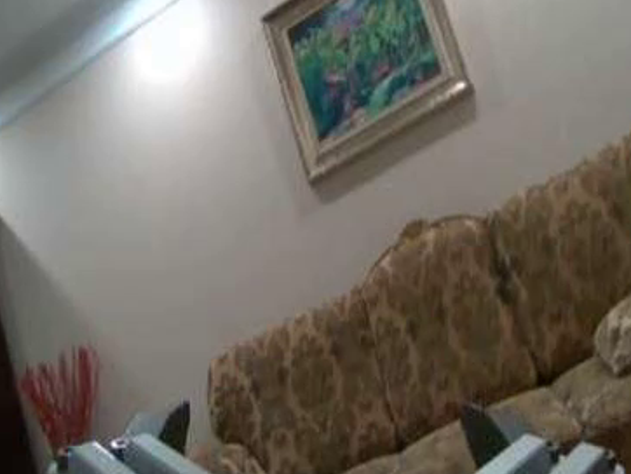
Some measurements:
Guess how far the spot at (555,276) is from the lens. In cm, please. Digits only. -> 208.6
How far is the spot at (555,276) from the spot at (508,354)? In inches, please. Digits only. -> 10.8
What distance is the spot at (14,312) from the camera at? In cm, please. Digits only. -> 303.7
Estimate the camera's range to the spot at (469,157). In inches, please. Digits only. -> 100.0
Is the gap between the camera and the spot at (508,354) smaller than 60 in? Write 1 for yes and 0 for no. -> 0
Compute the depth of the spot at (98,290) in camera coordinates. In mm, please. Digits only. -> 2926
